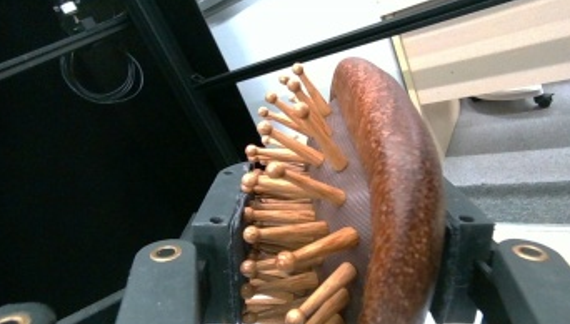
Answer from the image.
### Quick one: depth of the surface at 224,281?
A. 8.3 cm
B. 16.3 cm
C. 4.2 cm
A.

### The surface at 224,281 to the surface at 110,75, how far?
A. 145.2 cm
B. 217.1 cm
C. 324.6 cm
A.

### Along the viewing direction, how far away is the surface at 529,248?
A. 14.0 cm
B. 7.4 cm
B.

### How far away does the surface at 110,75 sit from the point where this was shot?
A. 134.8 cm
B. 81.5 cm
A.

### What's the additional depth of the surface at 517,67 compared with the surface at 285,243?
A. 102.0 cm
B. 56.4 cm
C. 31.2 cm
A.

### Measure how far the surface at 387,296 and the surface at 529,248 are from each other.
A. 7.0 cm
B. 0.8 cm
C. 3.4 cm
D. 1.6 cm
C.

